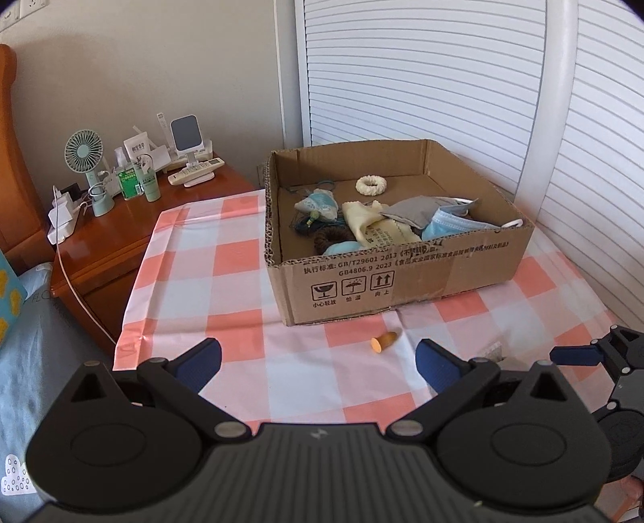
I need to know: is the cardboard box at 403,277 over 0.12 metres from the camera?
Yes.
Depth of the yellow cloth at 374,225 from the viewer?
The yellow cloth at 374,225 sits about 0.336 metres away.
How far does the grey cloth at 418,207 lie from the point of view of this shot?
Close to 0.320 metres.
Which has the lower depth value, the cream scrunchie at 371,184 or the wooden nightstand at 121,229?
The cream scrunchie is in front.
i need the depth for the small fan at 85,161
It's 0.500 metres away.
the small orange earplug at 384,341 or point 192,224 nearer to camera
It's the small orange earplug at 384,341.
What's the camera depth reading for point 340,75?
Somewhere near 0.697 metres.
